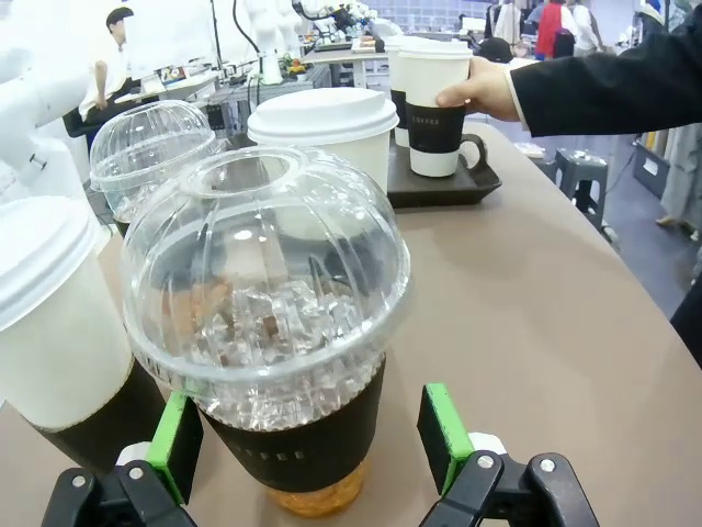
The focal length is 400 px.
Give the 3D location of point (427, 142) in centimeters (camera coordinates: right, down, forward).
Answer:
(10.4, -16.4, 46.8)

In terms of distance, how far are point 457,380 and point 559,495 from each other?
17.9 cm

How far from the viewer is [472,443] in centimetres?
10.3

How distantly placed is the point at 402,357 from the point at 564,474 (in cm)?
20.2

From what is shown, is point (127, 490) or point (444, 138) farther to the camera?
point (444, 138)

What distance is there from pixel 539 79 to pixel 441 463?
1.310 feet

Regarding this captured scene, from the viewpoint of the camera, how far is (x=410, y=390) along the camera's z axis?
0.256 metres

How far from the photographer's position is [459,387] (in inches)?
9.74

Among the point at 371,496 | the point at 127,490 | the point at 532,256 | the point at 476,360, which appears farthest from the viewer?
the point at 532,256

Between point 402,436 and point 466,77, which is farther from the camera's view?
point 466,77

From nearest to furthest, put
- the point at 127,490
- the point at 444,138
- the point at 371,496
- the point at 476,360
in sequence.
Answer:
the point at 127,490 < the point at 371,496 < the point at 476,360 < the point at 444,138

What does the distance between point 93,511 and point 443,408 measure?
4.21 inches

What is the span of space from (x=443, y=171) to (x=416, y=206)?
7.2 centimetres

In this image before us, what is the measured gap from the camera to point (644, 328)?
0.230m

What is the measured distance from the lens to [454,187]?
474 millimetres

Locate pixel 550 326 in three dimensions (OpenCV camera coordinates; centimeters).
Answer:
(15.1, 3.7, 26.5)

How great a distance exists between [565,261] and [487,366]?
139 mm

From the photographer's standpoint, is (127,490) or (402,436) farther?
(402,436)

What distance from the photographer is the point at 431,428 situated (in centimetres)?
12.2

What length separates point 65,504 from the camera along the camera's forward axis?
0.228 feet

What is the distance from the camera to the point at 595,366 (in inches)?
8.79

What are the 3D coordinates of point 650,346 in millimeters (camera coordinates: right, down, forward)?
(213, 49, 216)

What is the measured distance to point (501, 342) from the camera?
0.267 meters
